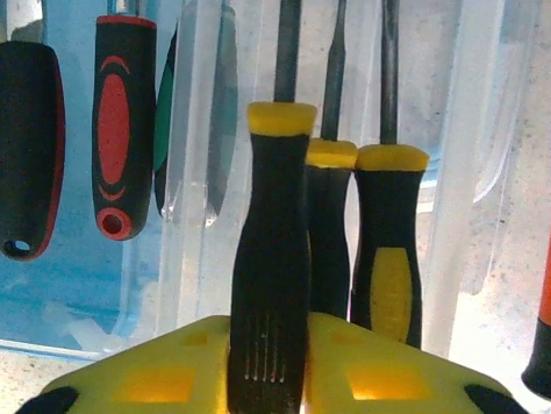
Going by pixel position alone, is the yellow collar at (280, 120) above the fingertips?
yes
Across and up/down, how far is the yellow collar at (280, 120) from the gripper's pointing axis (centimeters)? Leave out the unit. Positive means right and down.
(0.2, -4.3)
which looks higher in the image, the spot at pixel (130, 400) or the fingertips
the fingertips
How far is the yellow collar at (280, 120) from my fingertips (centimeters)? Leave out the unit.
4.5
